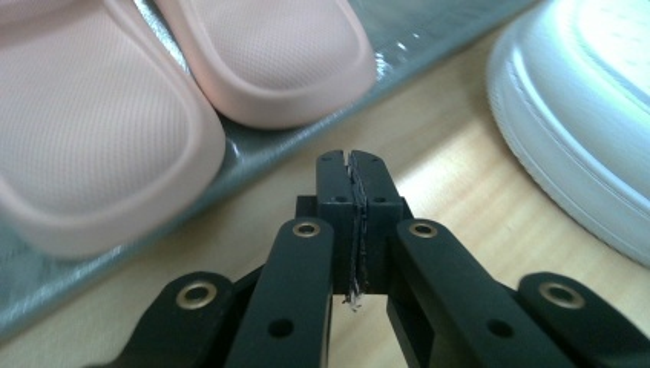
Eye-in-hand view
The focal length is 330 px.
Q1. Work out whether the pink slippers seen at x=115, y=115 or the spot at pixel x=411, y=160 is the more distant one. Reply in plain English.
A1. Of the pink slippers seen at x=115, y=115 and the spot at pixel x=411, y=160, the camera is farther from the spot at pixel x=411, y=160.

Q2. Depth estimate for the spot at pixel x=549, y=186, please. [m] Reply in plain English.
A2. The camera sees the spot at pixel x=549, y=186 at a depth of 0.160 metres.

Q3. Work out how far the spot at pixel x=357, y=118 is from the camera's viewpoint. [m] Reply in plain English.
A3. The spot at pixel x=357, y=118 lies at roughly 0.180 metres from the camera.

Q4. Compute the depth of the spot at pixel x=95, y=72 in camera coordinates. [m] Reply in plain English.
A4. The estimated depth of the spot at pixel x=95, y=72 from the camera is 0.143 metres.

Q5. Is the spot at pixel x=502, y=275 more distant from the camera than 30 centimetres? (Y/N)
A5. N.

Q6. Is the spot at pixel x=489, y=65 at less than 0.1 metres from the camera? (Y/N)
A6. N.

